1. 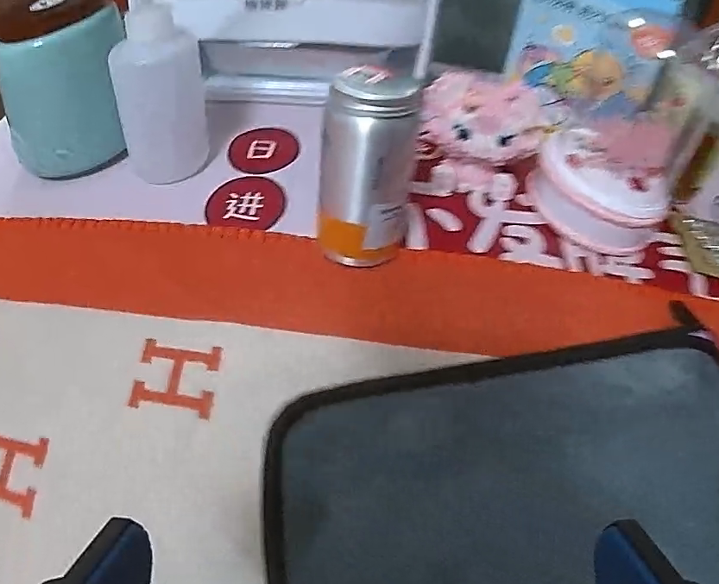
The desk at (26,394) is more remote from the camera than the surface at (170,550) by 0.043 meters.
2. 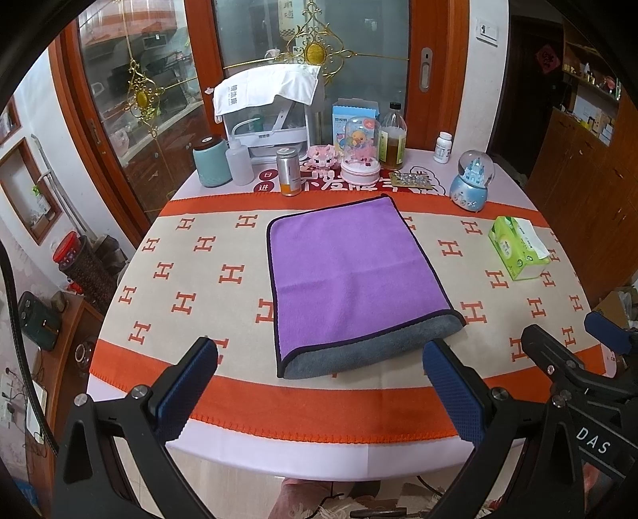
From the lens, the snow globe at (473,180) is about 0.484 meters away.
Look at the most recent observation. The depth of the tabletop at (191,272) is 0.453 meters.
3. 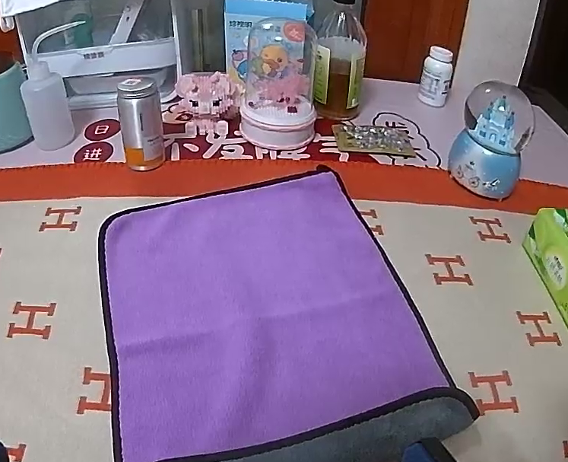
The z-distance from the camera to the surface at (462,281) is 0.488 meters.
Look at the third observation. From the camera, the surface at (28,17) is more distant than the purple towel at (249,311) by 0.158 meters.
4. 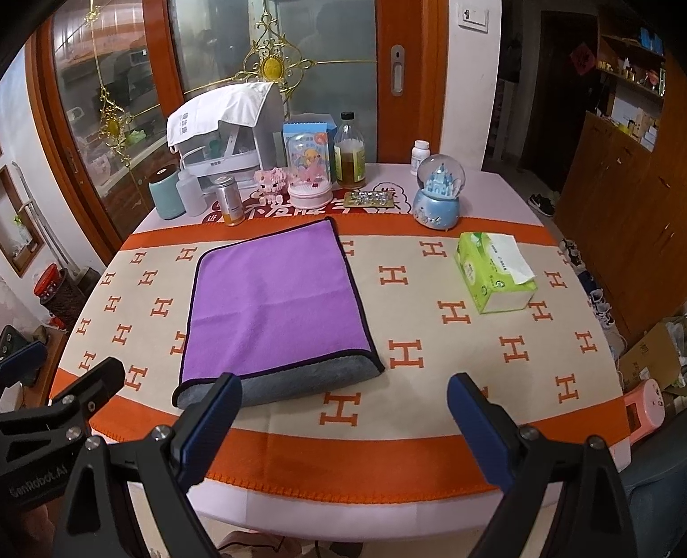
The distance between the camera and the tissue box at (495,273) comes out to 0.376 meters.
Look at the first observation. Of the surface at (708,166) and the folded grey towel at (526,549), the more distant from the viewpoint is the surface at (708,166).
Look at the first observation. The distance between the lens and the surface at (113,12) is 0.316 meters.
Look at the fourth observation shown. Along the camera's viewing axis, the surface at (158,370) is 0.351 meters out.
